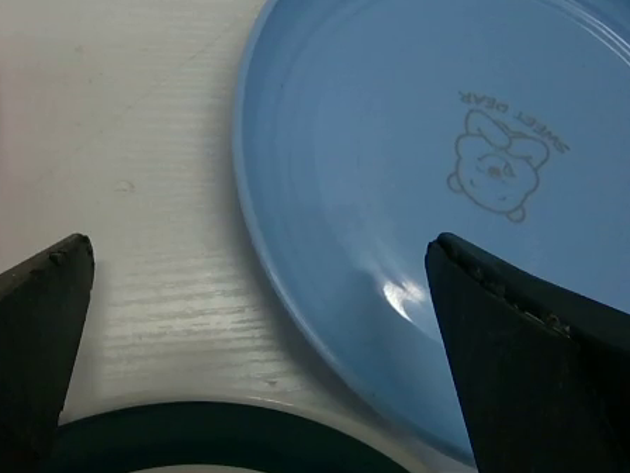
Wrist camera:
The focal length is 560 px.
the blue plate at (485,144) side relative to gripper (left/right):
right
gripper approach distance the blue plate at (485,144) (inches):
2.4
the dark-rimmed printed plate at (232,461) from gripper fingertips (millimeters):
58
